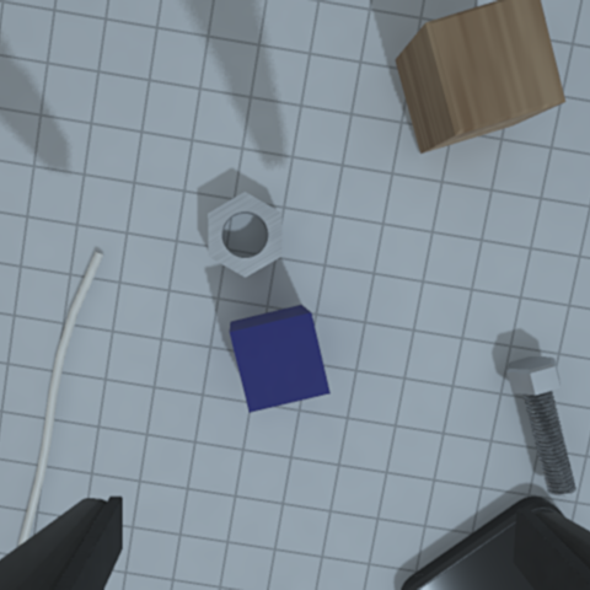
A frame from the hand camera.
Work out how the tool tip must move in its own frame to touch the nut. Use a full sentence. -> From the current fingertip position, the nut is reached by moving 1.5 cm to the left, 6.3 cm up and 9.8 cm forward.
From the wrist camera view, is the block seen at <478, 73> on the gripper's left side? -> No.
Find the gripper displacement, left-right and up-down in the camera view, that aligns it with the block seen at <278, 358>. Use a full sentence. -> The sideways and vertical offset from the gripper's axis to the block seen at <278, 358> is 0.4 cm to the left and 1.3 cm up.
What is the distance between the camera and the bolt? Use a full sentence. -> In camera coordinates, the bolt has a depth of 19.9 cm.
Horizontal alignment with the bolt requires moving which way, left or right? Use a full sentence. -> For alignment with the bolt, the direction of travel is right.
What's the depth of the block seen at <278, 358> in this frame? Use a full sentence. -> Measured from the camera, the block seen at <278, 358> is 18.0 cm away.
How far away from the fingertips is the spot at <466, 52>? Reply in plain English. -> Straight-line range from the fingertips to the spot at <466, 52>: 14.4 cm.
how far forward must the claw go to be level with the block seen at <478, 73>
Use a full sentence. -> Measured along the approach axis, the fingertips are short of the block seen at <478, 73> by 8.1 cm.
